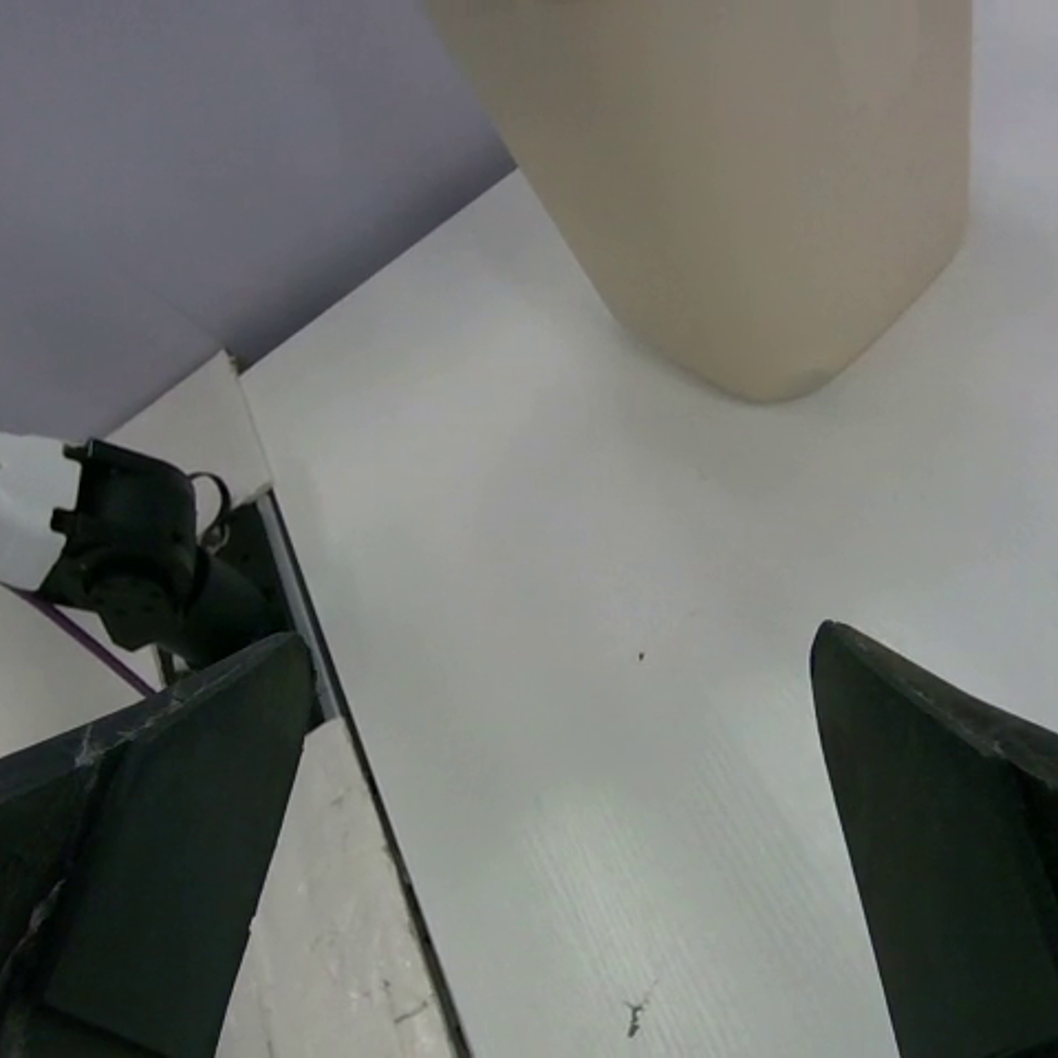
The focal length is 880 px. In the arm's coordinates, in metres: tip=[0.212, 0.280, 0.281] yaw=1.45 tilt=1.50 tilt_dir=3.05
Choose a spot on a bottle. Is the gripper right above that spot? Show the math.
Bottle: pixel (746, 166)
Spot straight below the gripper: (821, 931)
Gap right in the image ≈ 0.040 m (measured in the arm's xy plane; from this camera angle, the point appears left of the landing spot)
Gap up in the image ≈ 0.242 m
Image right, in the arm's axes = (cos(yaw), sin(yaw)) = (cos(1.45), sin(1.45)) = (0.121, 0.993)
Image up, in the arm's axes = (-sin(yaw), cos(yaw)) = (-0.993, 0.121)
Move = gap right × image right + gap up × image up = 0.040 × (0.121, 0.993) + 0.242 × (-0.993, 0.121) = (-0.235, 0.069) m
Goal = tip + move = (0.212, 0.280) + (-0.235, 0.069) = (-0.023, 0.349) m
Distance to move = √((-0.235)² + 0.069²) = 0.245 m
Lined up (within 0.02 m)? 0.245 ≥ 0.02, so no
